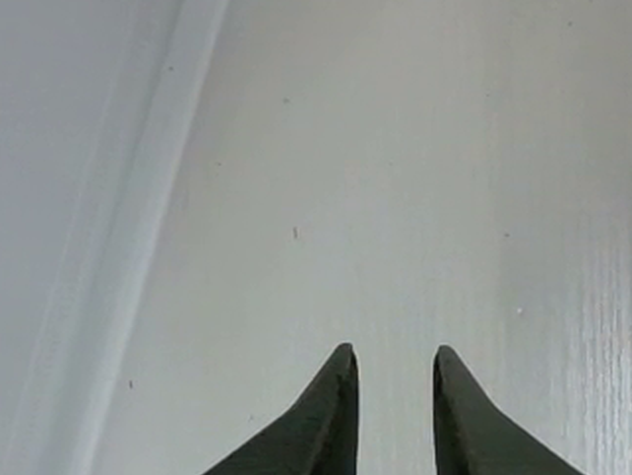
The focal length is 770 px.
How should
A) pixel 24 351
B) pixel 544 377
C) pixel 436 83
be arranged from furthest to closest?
pixel 24 351
pixel 436 83
pixel 544 377

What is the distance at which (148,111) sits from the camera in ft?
0.99

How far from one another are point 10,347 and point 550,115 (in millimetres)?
222

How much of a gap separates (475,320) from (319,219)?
6.9cm

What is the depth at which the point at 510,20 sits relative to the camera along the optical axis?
0.21 meters

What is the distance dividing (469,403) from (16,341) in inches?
9.51

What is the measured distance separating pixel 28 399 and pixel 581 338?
0.756 ft

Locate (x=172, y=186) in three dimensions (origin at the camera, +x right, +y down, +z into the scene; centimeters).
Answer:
(-5.7, -2.1, 32.2)

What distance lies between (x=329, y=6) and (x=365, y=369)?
121mm

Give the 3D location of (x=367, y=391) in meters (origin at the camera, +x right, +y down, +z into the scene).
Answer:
(0.017, 0.049, 0.244)

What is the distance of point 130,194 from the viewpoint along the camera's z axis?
1.040 feet

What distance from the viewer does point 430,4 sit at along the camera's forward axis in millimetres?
230

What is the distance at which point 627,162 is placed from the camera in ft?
0.61

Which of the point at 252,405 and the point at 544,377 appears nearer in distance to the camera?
the point at 544,377

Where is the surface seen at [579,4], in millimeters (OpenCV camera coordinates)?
(69, -61, 196)

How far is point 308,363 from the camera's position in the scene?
0.26 meters

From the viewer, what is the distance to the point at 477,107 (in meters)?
0.22

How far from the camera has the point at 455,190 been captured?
222 mm

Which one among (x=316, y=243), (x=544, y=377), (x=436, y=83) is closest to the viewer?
(x=544, y=377)

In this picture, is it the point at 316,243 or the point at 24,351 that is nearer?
the point at 316,243

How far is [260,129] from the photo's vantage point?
283 mm

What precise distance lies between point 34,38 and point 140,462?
17.4 centimetres

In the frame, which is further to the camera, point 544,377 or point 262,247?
point 262,247
